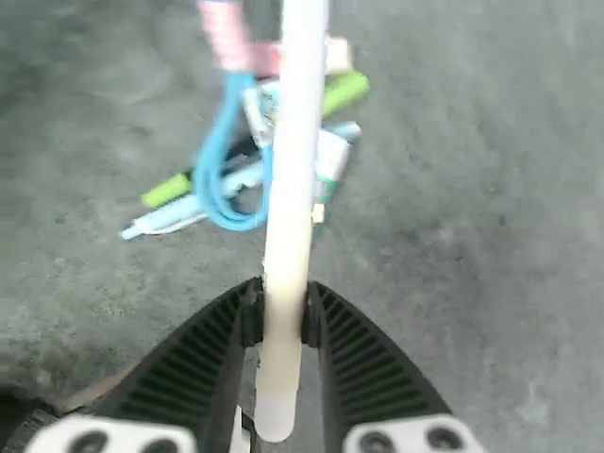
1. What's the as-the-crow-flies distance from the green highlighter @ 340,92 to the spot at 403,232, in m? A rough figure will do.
0.09 m
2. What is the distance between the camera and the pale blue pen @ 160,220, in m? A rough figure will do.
0.23 m
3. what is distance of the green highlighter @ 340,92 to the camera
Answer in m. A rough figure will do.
0.24 m
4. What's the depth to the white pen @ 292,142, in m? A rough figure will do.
0.13 m
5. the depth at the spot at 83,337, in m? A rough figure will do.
0.24 m
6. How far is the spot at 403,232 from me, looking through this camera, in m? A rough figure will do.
0.26 m
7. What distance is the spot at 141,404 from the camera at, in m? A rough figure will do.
0.08 m
